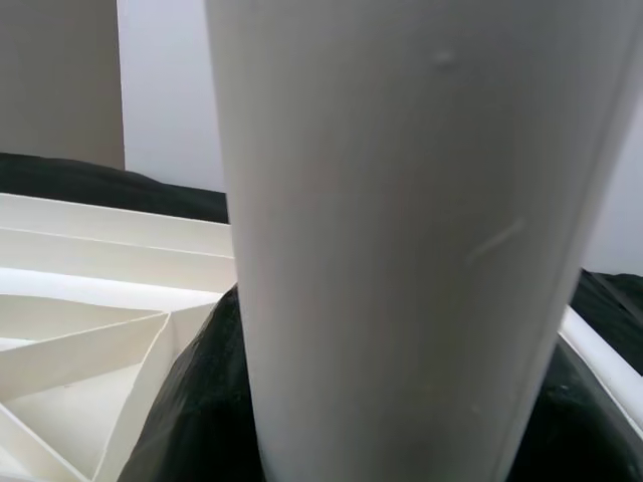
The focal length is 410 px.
### In the actual world, the point at (472,14) is how far from the point at (630,289)?
The distance is about 50.4 cm.

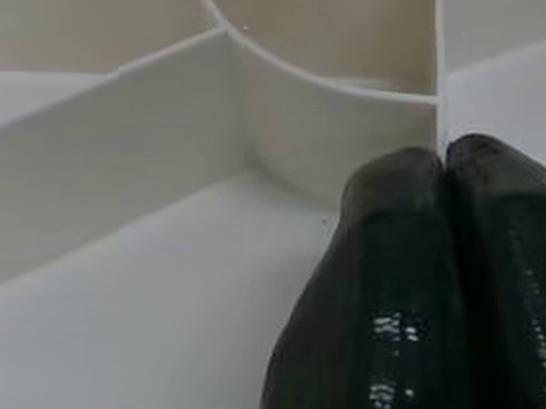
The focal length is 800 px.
### In the actual world, the point at (86,374) is how far from the point at (45,277)?
The distance is about 1.6 cm.

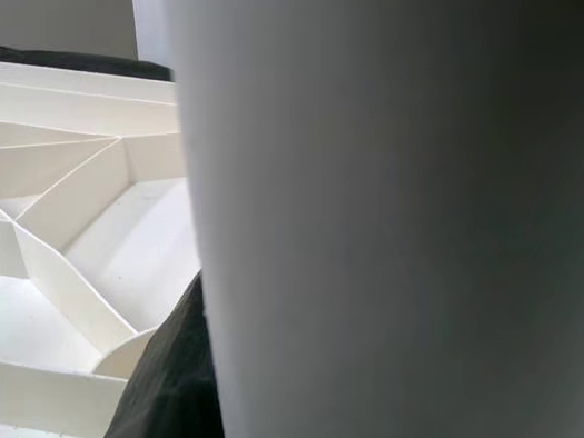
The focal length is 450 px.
### In the actual world, the point at (515,365) is how far from the point at (387,66)?
The distance is about 4.3 cm.

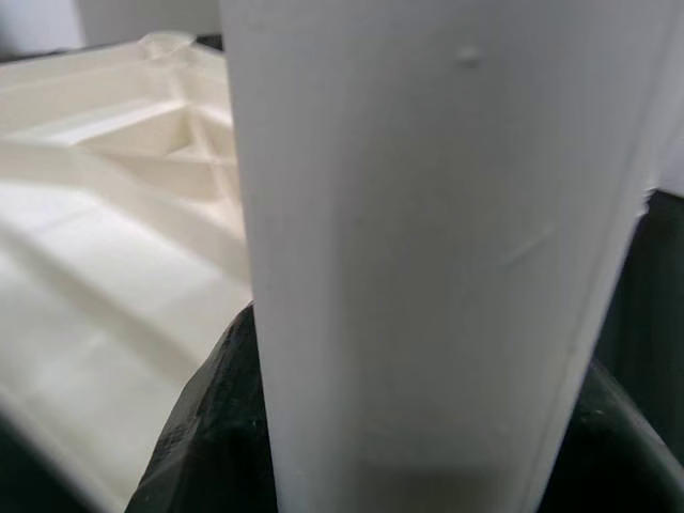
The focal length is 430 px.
### In the actual world, the point at (499,64) is how far from the point at (589,139)?
The distance is about 1.4 cm.

